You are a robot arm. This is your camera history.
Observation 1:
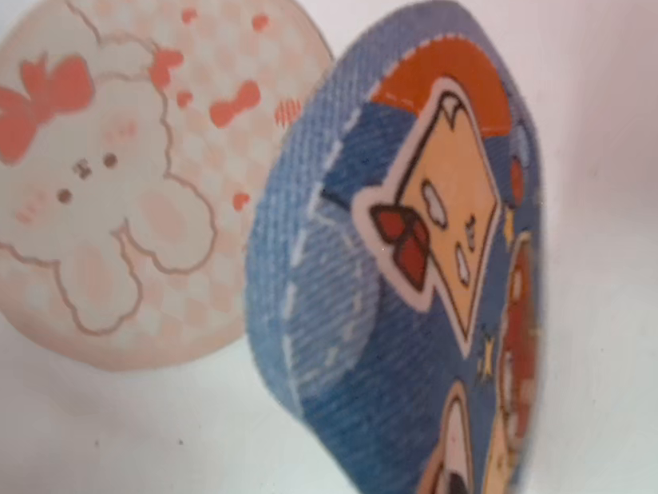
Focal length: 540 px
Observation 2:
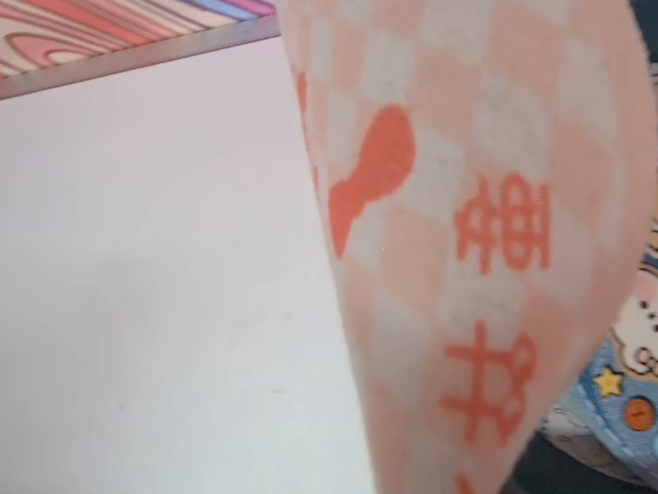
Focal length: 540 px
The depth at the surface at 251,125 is 0.387m.
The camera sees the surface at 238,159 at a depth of 0.383m.
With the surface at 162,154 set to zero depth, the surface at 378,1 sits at -0.308m.
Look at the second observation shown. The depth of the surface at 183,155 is 0.401m.
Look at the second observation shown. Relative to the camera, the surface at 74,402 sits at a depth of 0.374m.
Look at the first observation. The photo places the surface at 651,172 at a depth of 0.208m.
